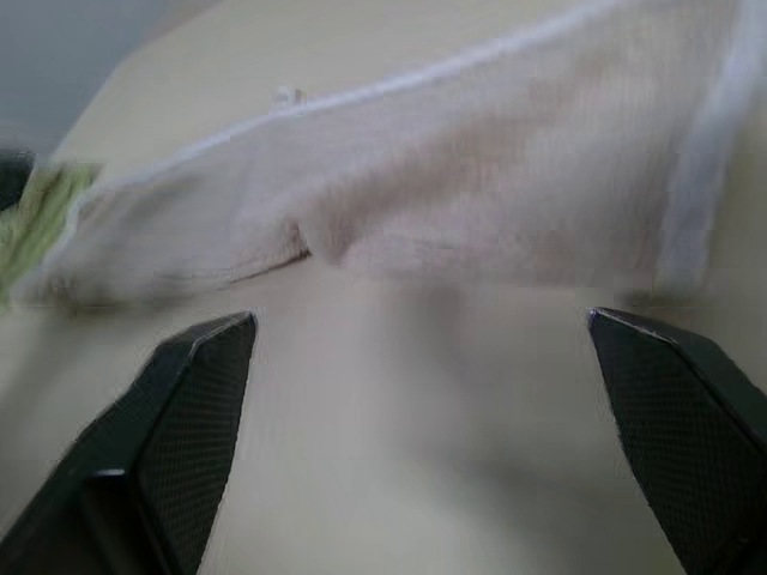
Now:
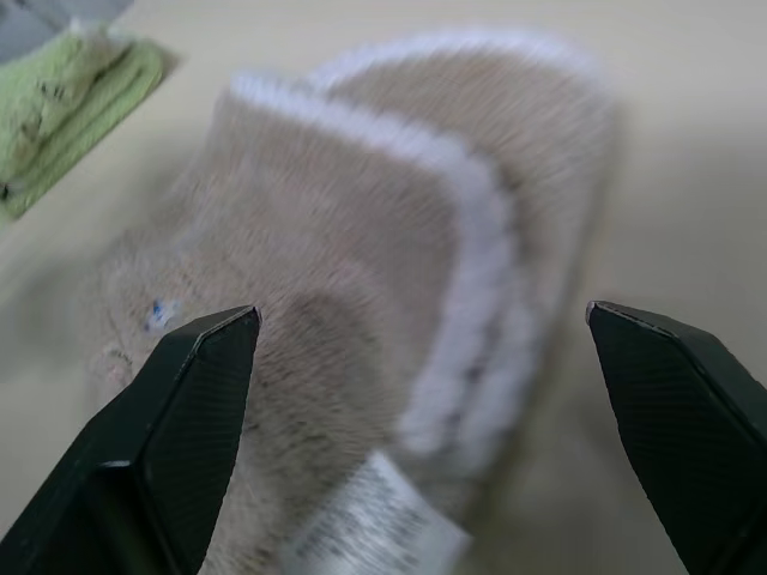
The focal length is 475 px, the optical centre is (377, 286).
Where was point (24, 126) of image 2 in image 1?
out of view
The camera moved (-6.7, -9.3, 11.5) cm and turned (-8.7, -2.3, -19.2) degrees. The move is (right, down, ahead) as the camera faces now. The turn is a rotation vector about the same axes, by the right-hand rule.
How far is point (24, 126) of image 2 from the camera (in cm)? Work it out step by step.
Same point in image 1: out of view, so can't triangulate
Depth ~ 30.1 cm
